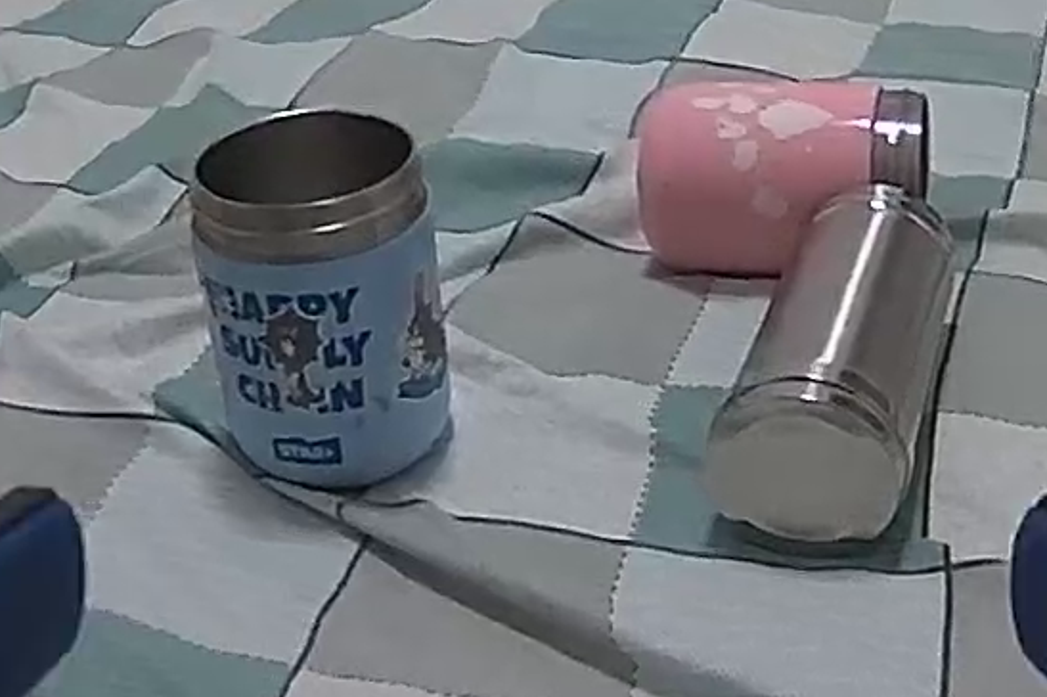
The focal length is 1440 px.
**Question:** Compared with the blue printed cup @ <311, 215>, which side is the pink cup @ <735, 161> on in the image, left or right?
**Answer:** right

**Question:** Compared with 5 inches, is the blue printed cup @ <311, 215> wider?
**Answer:** no

